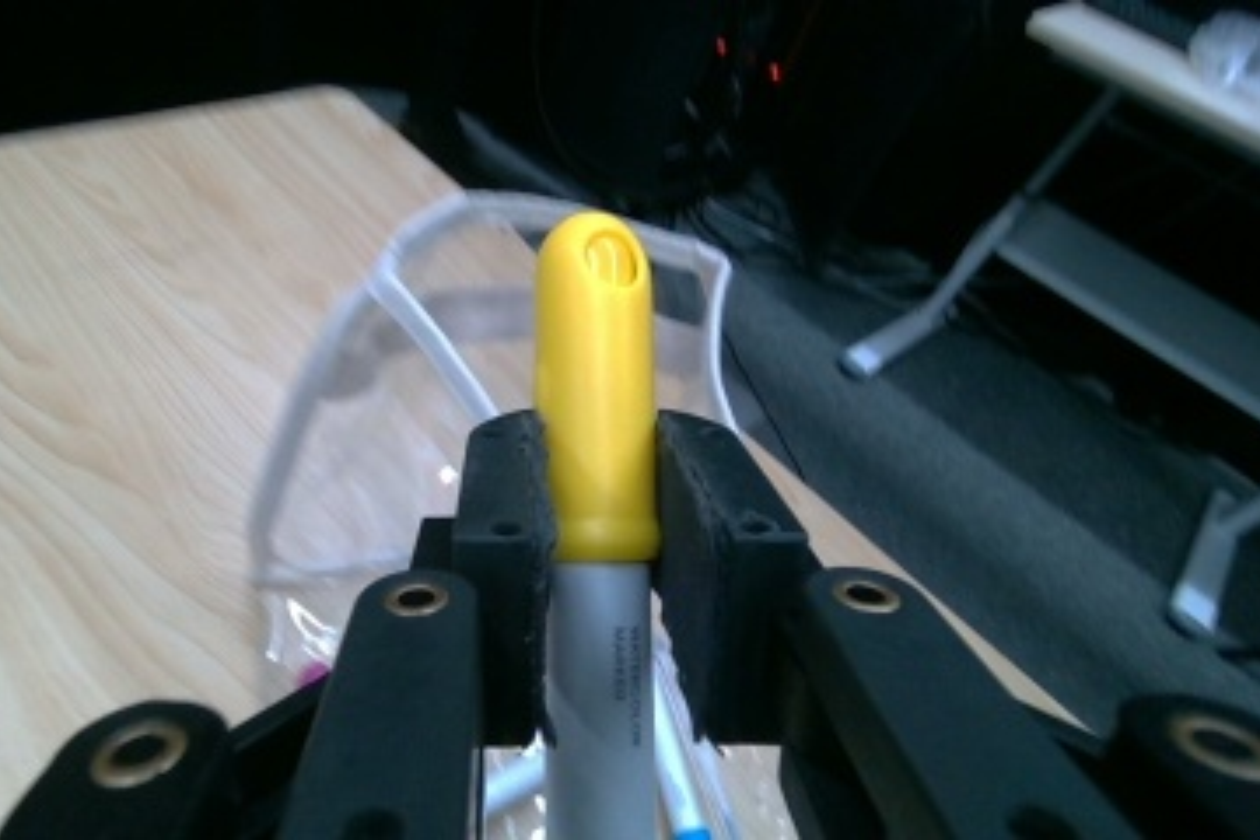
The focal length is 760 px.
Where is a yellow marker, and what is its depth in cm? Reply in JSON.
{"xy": [593, 292], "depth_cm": 11.3}
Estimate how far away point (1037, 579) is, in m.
1.403
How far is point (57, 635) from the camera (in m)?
0.331
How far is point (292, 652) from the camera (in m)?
0.351
